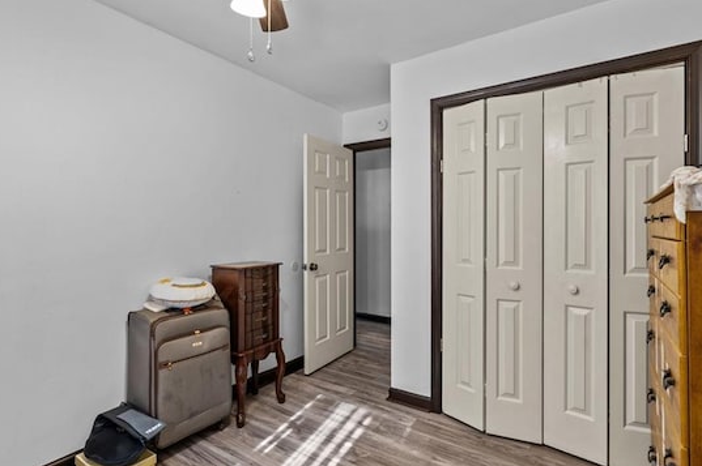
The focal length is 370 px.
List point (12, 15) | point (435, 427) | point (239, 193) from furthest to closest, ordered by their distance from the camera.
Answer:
point (239, 193) > point (435, 427) > point (12, 15)

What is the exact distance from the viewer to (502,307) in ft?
7.36

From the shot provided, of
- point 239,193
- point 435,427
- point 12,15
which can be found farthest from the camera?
point 239,193

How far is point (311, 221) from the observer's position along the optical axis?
123 inches

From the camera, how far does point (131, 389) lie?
84.2 inches

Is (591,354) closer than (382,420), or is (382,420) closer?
(591,354)

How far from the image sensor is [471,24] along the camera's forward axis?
2.20 m

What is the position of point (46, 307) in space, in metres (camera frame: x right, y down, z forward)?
(-1.53, 0.37, 1.86)

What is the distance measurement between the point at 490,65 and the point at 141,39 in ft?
7.13

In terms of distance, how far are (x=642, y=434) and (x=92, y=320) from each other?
297cm

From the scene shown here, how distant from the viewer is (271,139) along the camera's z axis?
3.12m

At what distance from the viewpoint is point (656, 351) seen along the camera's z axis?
4.67 ft

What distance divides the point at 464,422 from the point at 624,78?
2.21 metres

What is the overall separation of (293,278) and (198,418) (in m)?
1.42

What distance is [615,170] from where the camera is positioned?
1.90m

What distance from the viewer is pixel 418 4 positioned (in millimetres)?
2018

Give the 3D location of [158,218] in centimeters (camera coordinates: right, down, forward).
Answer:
(-122, -9, 234)

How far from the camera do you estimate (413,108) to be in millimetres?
2639

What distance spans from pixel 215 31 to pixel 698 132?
272cm

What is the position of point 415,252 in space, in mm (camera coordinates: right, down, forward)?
(467, 142, 2643)

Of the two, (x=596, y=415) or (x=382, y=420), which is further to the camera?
(x=382, y=420)

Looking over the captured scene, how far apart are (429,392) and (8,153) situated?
109 inches

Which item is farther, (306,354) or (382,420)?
(306,354)
